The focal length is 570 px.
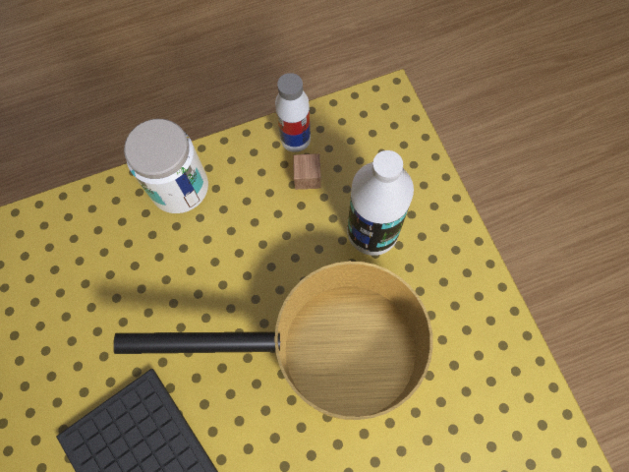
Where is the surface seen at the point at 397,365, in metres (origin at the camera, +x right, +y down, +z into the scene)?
(0.101, 0.157, 0.692)

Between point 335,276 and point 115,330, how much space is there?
0.286 m

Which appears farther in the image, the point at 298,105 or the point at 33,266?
the point at 33,266

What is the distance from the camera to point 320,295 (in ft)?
2.370

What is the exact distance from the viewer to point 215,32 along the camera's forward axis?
6.546 feet

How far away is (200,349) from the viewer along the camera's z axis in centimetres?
60.2

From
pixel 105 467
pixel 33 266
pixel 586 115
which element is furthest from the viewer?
pixel 586 115

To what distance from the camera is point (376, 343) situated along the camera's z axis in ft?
2.299

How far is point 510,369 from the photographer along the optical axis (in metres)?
0.692

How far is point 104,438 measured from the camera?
66.1 centimetres

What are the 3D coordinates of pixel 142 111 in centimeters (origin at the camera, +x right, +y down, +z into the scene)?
(-56.9, -41.3, 189.4)

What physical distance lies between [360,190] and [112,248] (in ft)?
1.155

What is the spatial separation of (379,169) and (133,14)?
5.831 feet

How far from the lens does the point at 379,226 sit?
25.28 inches

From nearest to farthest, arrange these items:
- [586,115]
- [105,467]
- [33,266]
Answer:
[105,467], [33,266], [586,115]

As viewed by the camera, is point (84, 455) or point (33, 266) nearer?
point (84, 455)

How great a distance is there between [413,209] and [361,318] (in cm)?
16.4

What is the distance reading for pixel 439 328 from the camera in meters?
0.709

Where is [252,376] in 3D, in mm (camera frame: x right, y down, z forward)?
(-76, 170, 695)

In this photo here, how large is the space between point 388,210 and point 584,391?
4.109ft

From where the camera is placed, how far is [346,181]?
0.779 metres

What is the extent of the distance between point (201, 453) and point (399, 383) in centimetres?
24.4
